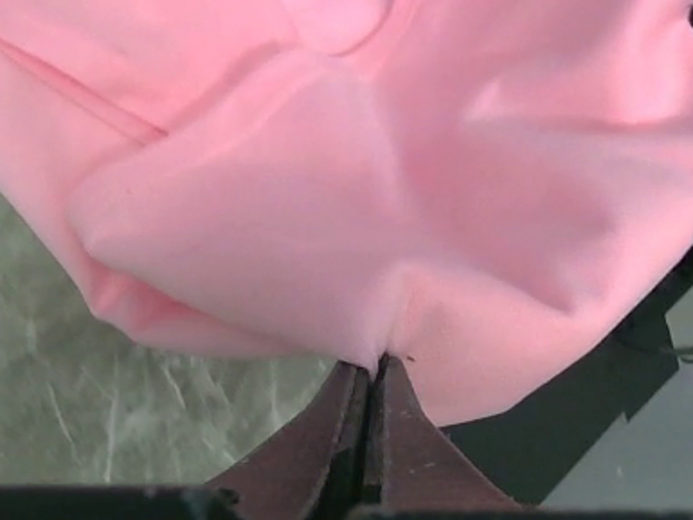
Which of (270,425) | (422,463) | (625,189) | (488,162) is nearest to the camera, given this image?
(422,463)

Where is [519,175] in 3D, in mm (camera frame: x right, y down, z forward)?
(50, -24, 200)

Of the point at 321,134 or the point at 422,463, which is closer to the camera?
the point at 422,463

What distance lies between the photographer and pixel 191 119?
27.3 cm

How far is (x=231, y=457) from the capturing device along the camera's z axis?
295mm

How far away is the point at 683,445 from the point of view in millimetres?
463

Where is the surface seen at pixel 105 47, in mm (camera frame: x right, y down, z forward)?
(-88, -78, 269)

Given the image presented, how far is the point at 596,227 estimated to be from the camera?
174 millimetres

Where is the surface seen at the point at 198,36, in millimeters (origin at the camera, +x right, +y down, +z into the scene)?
(-58, -88, 288)

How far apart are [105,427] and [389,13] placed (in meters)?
0.205

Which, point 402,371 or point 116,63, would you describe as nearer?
point 402,371

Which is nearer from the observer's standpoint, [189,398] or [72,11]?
[72,11]

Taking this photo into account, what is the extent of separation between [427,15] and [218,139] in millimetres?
102

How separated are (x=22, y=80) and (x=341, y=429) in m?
0.211

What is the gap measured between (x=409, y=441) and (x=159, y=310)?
178mm

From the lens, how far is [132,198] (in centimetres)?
24.7

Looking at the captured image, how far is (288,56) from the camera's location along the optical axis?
285 millimetres

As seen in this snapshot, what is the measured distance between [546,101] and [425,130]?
4.8 centimetres

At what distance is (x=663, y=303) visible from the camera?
0.450m

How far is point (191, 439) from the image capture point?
0.287m

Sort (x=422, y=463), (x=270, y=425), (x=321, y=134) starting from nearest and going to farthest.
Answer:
(x=422, y=463) < (x=321, y=134) < (x=270, y=425)

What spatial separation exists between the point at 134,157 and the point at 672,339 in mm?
366

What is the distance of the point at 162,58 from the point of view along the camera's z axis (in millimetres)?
280
